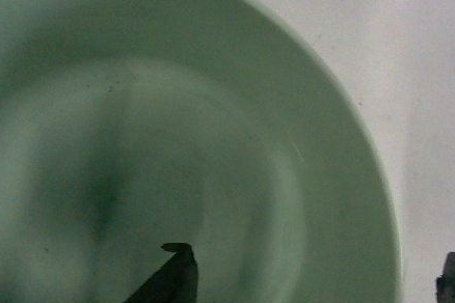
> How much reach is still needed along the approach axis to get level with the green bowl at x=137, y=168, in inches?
1.1 in
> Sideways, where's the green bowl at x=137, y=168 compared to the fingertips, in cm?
Left: 5.1 cm
